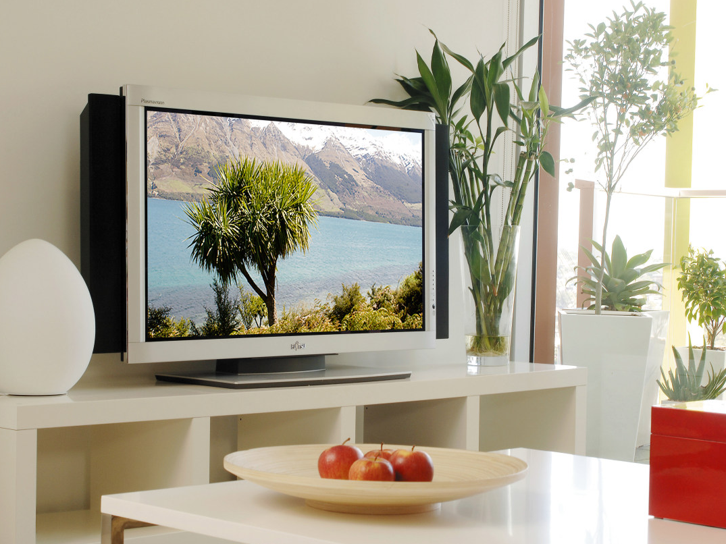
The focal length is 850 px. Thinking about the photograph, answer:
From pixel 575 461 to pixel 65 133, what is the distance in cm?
176

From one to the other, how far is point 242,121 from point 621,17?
1.80 metres

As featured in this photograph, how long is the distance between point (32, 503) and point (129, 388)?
0.46m

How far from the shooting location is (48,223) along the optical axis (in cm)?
247

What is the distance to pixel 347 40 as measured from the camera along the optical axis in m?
3.17

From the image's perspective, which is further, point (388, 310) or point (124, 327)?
point (388, 310)

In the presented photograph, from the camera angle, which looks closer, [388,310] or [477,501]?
[477,501]

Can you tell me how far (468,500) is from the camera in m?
1.20

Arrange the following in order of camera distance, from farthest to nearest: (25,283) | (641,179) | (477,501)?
(641,179), (25,283), (477,501)

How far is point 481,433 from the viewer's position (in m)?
3.31

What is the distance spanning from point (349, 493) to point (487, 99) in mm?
2355

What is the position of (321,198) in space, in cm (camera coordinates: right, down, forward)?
(-13, -24, 273)

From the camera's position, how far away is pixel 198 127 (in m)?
2.49

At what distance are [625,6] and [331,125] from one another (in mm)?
1520

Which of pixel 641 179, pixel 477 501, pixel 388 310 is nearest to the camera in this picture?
pixel 477 501

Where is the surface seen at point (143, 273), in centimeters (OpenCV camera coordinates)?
(-61, 0, 236)

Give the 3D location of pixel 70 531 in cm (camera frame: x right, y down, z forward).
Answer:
(-75, 66, 217)

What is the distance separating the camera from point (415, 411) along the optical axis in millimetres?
2914

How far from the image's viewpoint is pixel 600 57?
3.56m

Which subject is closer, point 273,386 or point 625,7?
point 273,386

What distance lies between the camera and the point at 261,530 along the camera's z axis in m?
1.00

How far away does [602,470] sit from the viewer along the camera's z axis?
4.81 feet

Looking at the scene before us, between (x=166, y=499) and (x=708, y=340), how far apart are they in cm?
260
